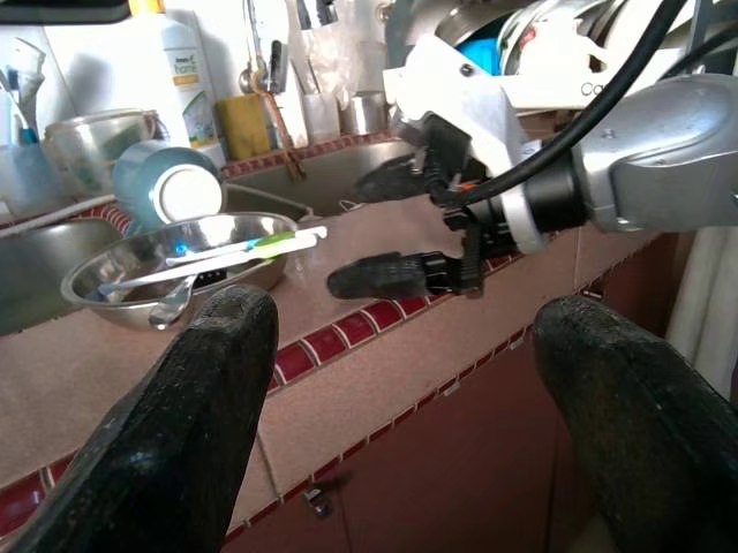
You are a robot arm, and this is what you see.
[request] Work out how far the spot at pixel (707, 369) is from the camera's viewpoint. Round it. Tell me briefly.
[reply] The spot at pixel (707, 369) sits 63 centimeters from the camera.
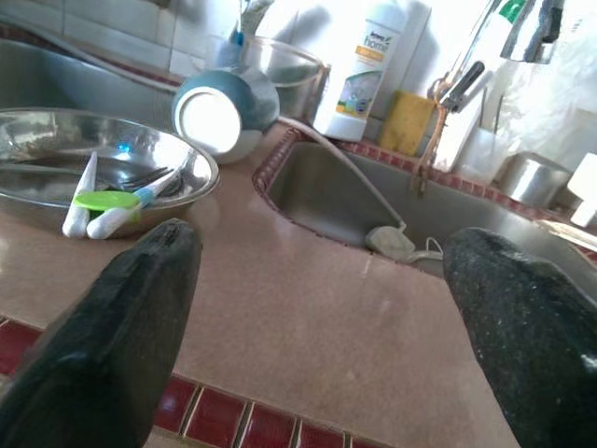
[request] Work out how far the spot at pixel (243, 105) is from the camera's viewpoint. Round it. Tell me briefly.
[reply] The spot at pixel (243, 105) sits 30 centimeters from the camera.
